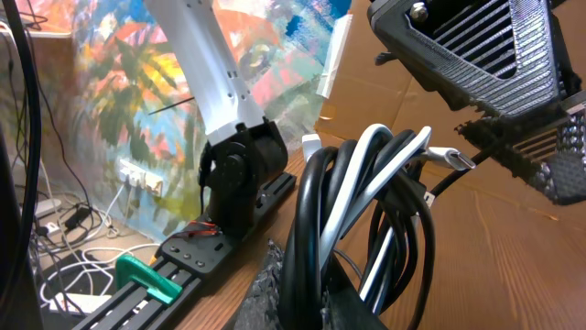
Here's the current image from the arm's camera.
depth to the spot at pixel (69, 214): 1490mm
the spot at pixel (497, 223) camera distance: 665mm
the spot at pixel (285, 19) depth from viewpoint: 862mm
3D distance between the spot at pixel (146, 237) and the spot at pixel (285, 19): 1240mm
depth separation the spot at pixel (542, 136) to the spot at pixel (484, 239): 424mm
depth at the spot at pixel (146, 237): 1495mm
